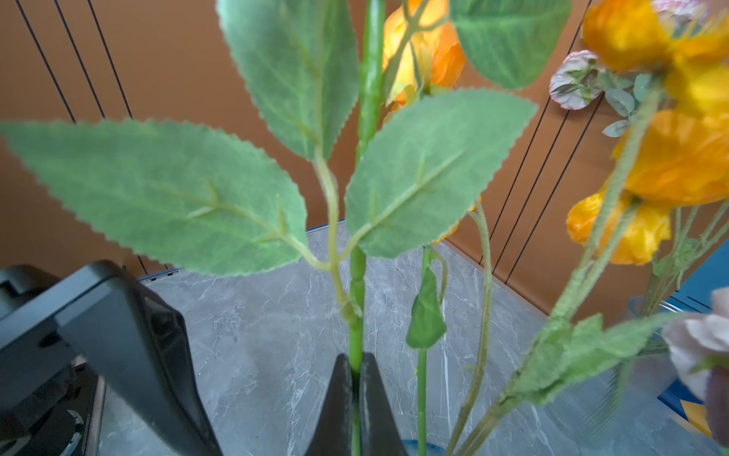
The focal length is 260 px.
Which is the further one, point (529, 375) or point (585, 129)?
point (585, 129)

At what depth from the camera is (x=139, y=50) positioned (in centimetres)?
41.1

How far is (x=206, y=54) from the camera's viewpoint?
458 millimetres

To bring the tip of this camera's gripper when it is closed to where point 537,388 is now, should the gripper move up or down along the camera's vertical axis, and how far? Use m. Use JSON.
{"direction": "down", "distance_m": 0.017}

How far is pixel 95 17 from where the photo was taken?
0.37 m

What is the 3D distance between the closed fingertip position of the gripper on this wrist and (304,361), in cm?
36.9

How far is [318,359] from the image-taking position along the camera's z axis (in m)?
0.42

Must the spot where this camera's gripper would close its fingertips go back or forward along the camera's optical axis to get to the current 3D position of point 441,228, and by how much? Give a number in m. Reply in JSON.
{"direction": "back", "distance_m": 0.023}

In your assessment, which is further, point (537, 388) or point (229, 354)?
point (229, 354)

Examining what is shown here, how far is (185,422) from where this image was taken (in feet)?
0.32

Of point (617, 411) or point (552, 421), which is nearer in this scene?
point (617, 411)

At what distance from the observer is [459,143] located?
0.06 meters

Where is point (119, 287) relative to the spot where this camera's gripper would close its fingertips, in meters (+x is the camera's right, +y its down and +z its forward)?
(-0.087, -0.027, 0.001)

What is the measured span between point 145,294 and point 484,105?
14.8cm

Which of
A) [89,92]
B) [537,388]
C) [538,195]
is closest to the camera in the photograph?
[537,388]

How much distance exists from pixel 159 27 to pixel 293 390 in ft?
1.88

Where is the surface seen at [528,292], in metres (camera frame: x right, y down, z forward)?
(0.391, 0.152, 0.577)

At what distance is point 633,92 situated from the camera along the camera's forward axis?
317 mm

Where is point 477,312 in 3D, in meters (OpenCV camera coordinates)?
(0.246, 0.176, 0.518)

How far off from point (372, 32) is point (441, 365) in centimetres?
46.9

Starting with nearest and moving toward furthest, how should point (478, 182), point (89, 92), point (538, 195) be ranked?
point (478, 182), point (89, 92), point (538, 195)

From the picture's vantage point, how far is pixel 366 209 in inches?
2.86

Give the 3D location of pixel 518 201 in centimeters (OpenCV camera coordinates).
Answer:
(35.2, -3.9, 55.2)

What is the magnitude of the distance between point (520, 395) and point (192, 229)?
146 mm

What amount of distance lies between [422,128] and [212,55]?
1.804 ft

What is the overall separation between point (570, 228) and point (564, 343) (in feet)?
0.25

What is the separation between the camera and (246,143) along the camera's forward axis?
0.07 m
